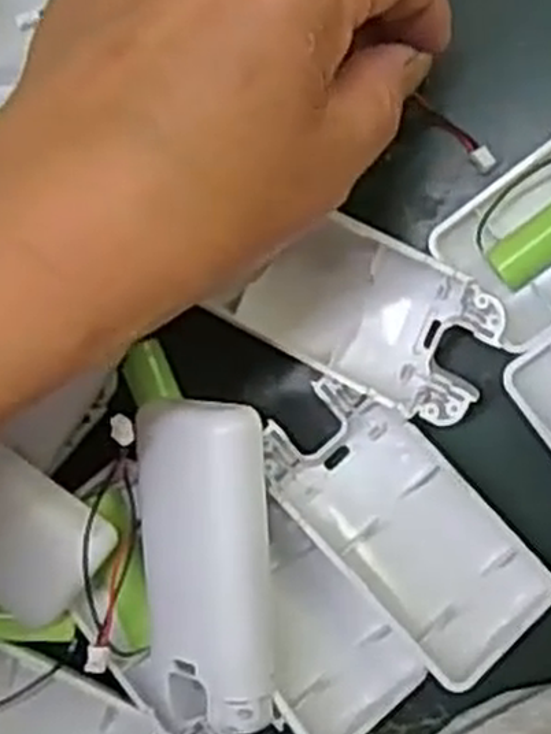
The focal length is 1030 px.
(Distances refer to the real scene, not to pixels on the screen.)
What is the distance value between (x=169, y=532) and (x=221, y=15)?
154 mm

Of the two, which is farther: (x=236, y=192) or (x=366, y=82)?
(x=366, y=82)

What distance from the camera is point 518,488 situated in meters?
0.308

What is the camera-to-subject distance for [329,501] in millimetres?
317

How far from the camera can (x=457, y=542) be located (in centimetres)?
31.5

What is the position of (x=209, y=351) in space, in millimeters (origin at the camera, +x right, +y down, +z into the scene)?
(-21, -5, 330)

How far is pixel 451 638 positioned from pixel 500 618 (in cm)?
1.6

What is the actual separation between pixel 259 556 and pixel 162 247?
0.115 m

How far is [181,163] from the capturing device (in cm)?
20.2

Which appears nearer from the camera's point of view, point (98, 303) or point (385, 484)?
point (98, 303)

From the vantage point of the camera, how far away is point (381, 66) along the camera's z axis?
0.825ft

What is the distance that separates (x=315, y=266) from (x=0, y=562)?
0.129 metres

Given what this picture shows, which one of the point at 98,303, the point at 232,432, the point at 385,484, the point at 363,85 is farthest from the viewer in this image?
the point at 385,484

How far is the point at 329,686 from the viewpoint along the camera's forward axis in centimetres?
31.7

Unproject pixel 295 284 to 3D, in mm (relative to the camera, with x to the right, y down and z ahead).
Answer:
(6, -26, 319)

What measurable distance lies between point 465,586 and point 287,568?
56mm

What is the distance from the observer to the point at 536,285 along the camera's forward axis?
0.307 m

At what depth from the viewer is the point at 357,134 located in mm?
239

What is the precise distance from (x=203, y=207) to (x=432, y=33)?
9.7 centimetres

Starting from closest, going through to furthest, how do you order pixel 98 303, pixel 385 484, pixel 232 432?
pixel 98 303
pixel 232 432
pixel 385 484

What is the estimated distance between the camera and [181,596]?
302mm

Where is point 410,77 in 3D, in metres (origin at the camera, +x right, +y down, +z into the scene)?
(0.035, -0.075, 0.262)
